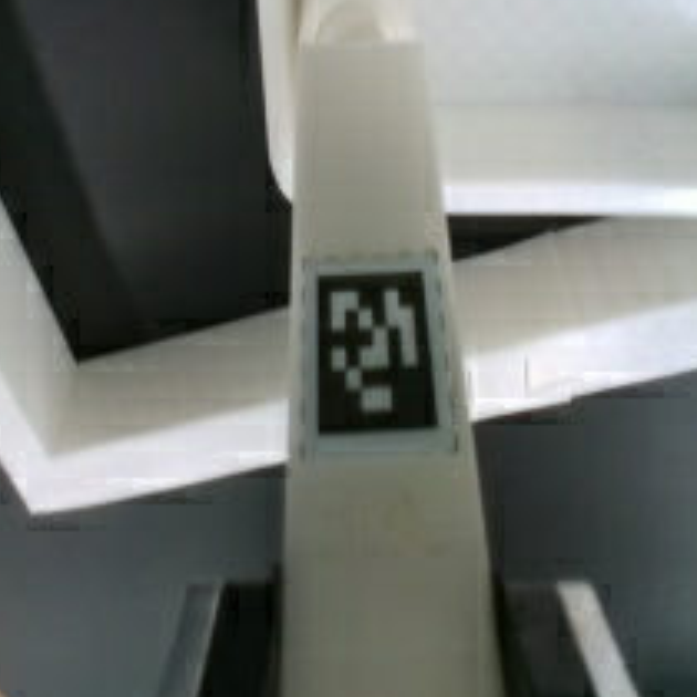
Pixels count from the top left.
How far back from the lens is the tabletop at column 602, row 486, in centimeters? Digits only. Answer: 26.4
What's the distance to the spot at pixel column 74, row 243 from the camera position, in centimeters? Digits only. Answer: 20.7
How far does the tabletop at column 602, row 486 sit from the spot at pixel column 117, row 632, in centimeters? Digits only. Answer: 28.7
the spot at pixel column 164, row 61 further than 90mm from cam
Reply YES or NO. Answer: YES
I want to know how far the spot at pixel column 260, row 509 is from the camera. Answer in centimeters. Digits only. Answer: 27.7
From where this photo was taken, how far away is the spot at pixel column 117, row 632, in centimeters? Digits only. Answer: 33.2
